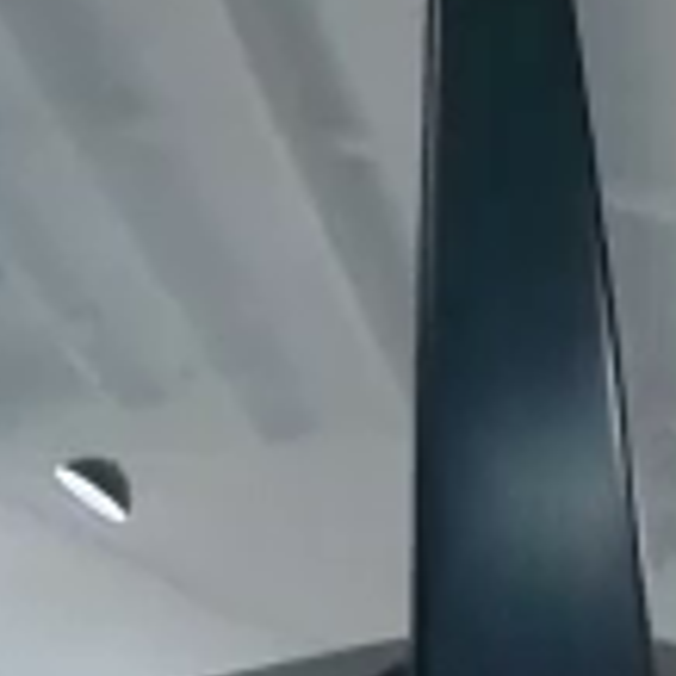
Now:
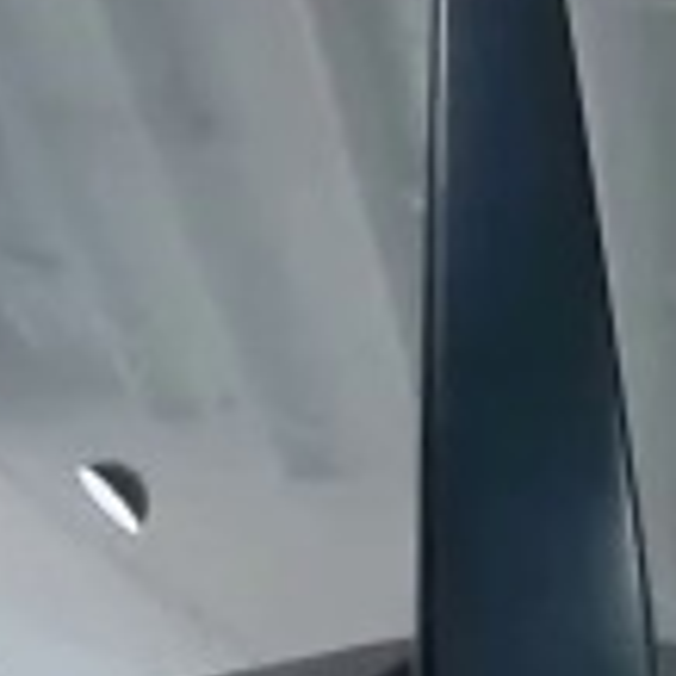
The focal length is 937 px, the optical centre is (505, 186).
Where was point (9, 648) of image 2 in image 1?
[18, 657]
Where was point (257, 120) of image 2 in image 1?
[172, 92]
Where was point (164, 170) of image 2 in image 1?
[87, 157]
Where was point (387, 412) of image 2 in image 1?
[350, 361]
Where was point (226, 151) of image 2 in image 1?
[146, 128]
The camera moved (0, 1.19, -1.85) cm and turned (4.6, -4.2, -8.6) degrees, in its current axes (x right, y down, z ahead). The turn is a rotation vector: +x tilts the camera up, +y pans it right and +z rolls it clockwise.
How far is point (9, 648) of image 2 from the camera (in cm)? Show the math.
Same point in image 1: (18, 657)
Lens distortion: too large to triangulate
Depth by eye ≈ 595.8 cm
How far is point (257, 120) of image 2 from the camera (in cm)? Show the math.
Same point in image 1: (172, 92)
Lens distortion: too large to triangulate
Depth by eye ≈ 467.6 cm
